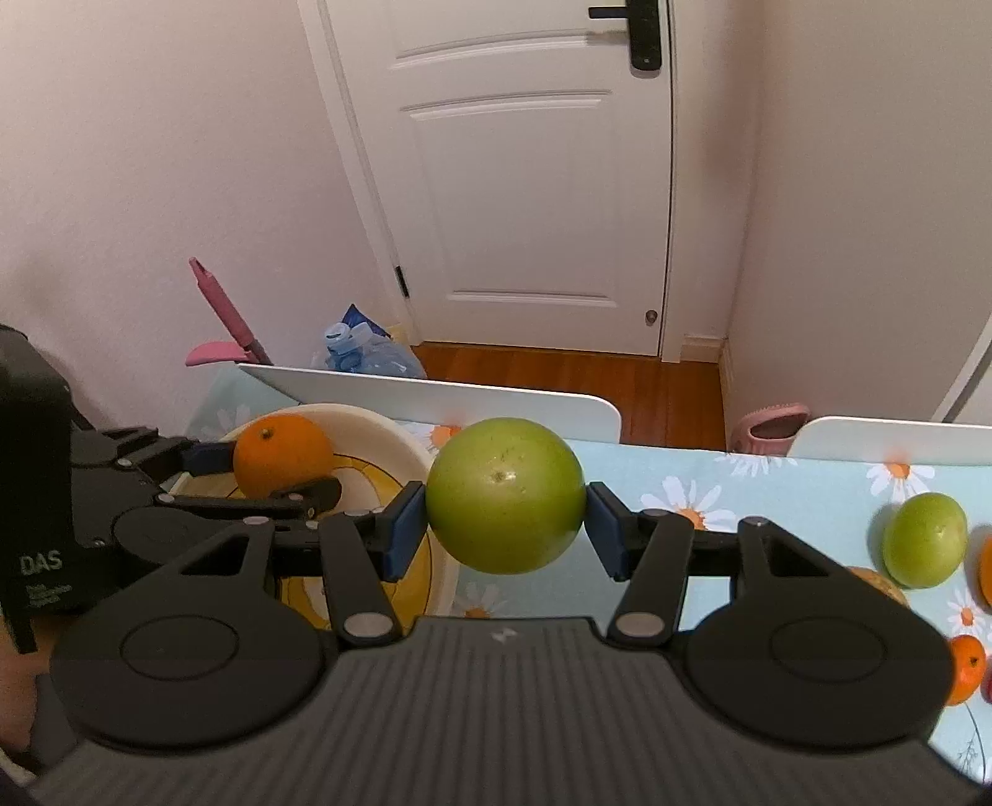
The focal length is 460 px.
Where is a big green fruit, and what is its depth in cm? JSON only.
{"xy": [504, 485], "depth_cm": 11.6}
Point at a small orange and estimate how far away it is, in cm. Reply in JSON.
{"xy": [280, 451], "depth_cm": 21.7}
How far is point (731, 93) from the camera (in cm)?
72.7
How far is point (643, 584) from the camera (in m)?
0.068
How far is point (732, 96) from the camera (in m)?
0.731
